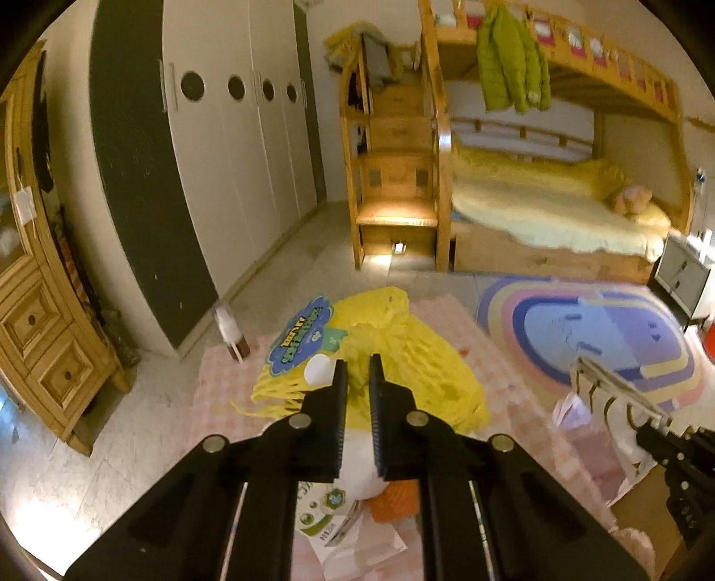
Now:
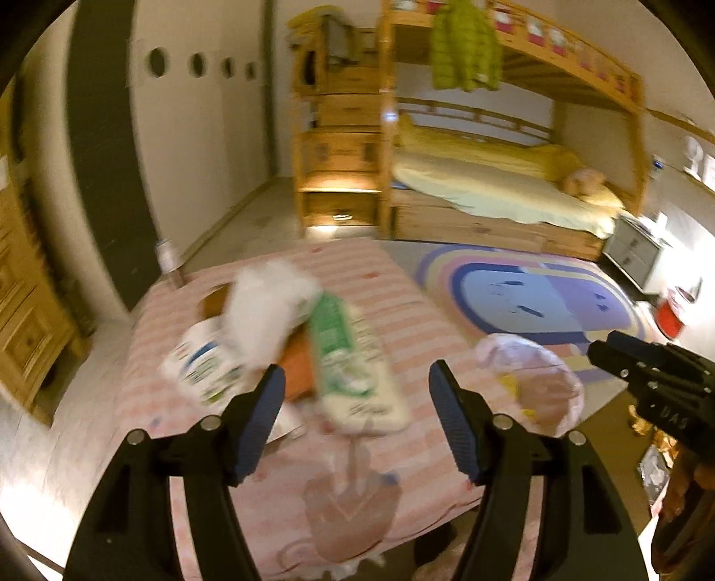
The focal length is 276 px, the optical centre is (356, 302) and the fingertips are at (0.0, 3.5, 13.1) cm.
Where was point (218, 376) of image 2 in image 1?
[313, 500]
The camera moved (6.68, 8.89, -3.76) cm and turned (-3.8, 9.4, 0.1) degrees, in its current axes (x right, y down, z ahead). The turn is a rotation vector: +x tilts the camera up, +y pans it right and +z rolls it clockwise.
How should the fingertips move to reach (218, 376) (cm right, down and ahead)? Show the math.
Same point in image 1: (313, 500)
Lens distortion: too large to triangulate
Estimated depth ≈ 24.2 cm
Right of the camera ≈ -13.7 cm
Down from the camera ≈ 7.3 cm
Offset = (right, down, depth) - fingertips = (-13.7, 7.3, 24.2) - (0.0, 3.5, 13.1) = (-13.7, 3.8, 11.1) cm
Would the fingertips close on that exact spot? no
